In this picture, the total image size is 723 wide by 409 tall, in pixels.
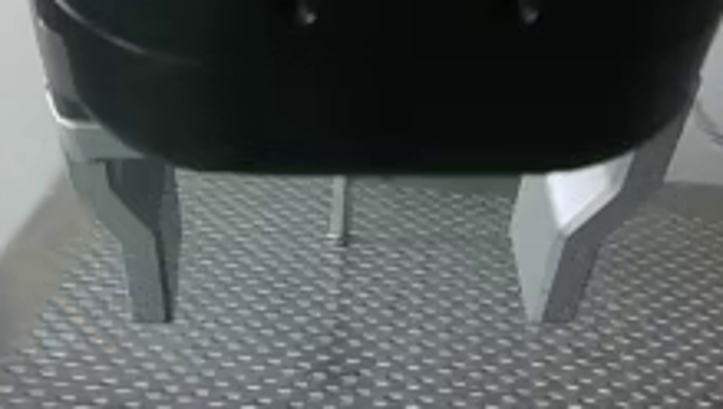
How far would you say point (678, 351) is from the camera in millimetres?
695

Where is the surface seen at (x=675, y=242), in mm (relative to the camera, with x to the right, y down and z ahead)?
(249, 31, 827)

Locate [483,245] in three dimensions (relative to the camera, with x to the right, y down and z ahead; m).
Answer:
(0.096, 0.033, 0.801)

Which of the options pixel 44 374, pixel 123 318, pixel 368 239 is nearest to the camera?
pixel 44 374

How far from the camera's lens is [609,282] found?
76.5 centimetres

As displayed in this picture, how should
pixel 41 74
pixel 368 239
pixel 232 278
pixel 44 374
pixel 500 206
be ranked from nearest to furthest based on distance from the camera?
pixel 44 374 → pixel 232 278 → pixel 368 239 → pixel 500 206 → pixel 41 74

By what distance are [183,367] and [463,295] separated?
217 millimetres

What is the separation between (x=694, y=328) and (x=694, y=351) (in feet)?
0.093

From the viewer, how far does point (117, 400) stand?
60.1 centimetres

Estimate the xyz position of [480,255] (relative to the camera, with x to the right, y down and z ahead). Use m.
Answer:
(0.092, 0.040, 0.787)

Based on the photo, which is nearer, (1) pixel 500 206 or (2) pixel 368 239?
(2) pixel 368 239

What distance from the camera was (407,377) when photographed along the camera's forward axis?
64.7cm

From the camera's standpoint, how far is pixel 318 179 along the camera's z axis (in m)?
0.880

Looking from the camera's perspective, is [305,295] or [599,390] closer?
[599,390]

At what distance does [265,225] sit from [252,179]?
79 mm

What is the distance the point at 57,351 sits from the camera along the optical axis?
2.099 feet

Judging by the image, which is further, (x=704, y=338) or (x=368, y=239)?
(x=368, y=239)

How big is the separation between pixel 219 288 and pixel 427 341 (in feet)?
0.509

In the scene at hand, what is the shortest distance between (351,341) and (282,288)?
7.8 cm

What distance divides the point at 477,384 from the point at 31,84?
39.46 inches

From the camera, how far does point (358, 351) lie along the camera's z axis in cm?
66.6

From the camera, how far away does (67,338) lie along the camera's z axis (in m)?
0.652

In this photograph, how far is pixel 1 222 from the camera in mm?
1564
